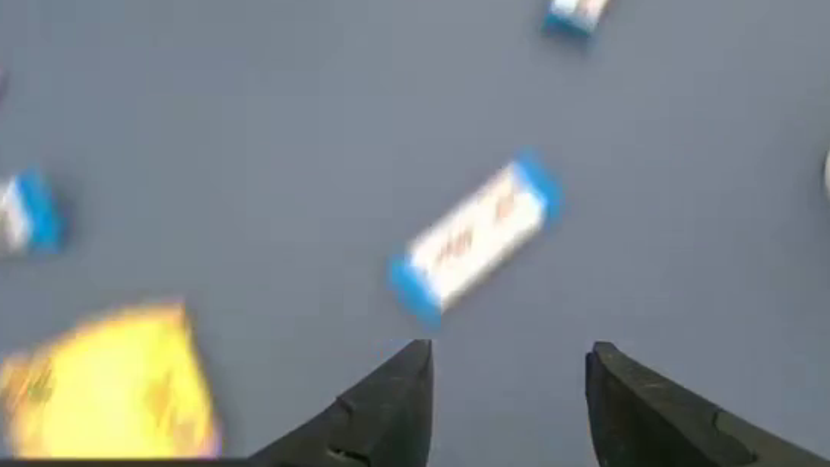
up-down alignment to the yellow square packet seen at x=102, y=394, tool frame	down by 6.9 cm
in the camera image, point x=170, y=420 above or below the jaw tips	below
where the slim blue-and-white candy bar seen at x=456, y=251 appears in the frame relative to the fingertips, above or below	above
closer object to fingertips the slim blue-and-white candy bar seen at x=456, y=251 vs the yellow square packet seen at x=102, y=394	the slim blue-and-white candy bar
